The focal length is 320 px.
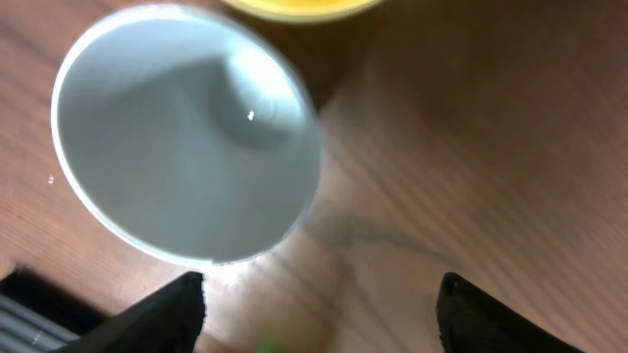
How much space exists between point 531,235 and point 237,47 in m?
0.20

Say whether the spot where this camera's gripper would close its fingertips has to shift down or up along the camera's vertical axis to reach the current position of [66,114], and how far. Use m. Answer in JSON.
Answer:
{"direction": "up", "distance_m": 0.052}

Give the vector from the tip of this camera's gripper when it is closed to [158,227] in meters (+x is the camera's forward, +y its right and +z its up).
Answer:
(0.014, -0.053, 0.016)

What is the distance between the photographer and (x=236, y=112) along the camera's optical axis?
0.556 ft

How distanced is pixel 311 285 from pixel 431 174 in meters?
0.11

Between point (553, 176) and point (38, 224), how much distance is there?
316 mm

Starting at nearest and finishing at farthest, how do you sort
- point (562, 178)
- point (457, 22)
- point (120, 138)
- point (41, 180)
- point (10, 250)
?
1. point (120, 138)
2. point (457, 22)
3. point (562, 178)
4. point (41, 180)
5. point (10, 250)

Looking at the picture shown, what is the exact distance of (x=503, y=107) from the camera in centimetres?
16.1

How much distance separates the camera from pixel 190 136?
156 millimetres

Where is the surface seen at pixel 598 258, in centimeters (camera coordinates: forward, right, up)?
(19.0, 17.0, -4.9)

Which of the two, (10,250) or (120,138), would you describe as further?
(10,250)

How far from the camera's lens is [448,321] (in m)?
0.09

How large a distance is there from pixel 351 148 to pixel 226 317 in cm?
15.3

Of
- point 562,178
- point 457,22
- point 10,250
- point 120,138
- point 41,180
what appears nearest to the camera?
point 120,138

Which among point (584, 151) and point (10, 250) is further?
point (10, 250)

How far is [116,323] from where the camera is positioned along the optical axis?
0.208 ft

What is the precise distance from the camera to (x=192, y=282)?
8.8 centimetres

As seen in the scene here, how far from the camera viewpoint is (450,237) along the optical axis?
0.19m

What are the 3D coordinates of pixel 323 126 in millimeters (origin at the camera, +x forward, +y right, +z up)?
(171, 4, 27)

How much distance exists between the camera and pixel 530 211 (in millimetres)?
182

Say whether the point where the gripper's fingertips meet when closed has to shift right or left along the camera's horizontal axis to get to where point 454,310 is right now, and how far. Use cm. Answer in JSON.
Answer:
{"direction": "right", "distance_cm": 3.8}

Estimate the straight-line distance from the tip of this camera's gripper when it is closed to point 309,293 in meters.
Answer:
0.13

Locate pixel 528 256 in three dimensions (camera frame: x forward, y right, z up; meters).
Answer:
(0.193, 0.130, -0.048)

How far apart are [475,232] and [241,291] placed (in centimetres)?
15.5

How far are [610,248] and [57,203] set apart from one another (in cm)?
34.0

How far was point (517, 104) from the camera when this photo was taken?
160 mm

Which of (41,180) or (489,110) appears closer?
(489,110)
